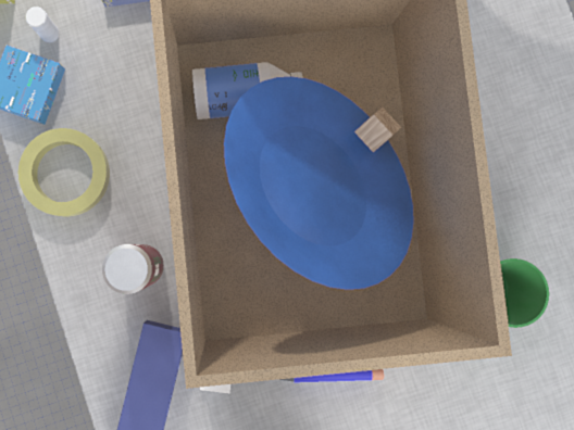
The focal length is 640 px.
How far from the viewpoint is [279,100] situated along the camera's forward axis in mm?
713

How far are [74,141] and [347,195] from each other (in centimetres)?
34.2

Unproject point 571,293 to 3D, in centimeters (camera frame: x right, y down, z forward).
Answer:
(35.6, 9.9, 85.0)

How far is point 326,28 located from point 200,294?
1.227 ft

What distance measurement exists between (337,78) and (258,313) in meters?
0.316

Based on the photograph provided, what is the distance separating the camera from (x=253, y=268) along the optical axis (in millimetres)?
813

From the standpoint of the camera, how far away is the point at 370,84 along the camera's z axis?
32.98 inches

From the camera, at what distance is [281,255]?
621 millimetres

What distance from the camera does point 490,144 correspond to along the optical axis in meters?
0.851

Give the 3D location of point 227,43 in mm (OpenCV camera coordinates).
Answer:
(-76, -221, 824)

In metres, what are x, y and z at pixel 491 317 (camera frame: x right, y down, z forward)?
(0.190, 0.096, 0.624)

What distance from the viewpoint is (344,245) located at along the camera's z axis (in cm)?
69.7

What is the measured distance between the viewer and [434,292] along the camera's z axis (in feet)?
2.589

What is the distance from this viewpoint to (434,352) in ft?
1.995

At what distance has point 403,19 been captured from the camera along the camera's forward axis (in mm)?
793
